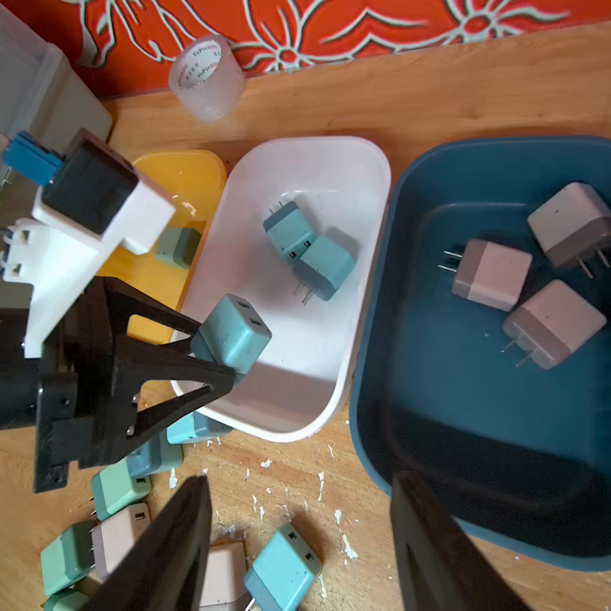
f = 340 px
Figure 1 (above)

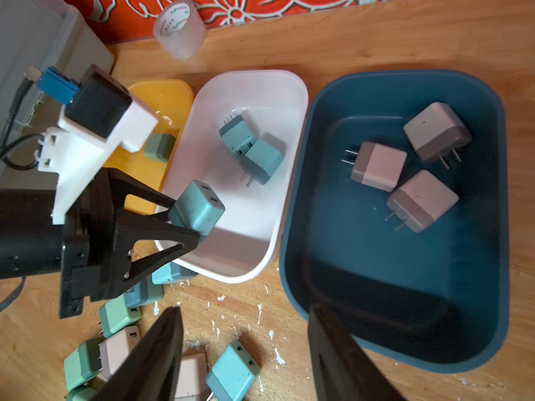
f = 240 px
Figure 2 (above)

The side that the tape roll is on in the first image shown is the left.
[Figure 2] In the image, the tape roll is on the left.
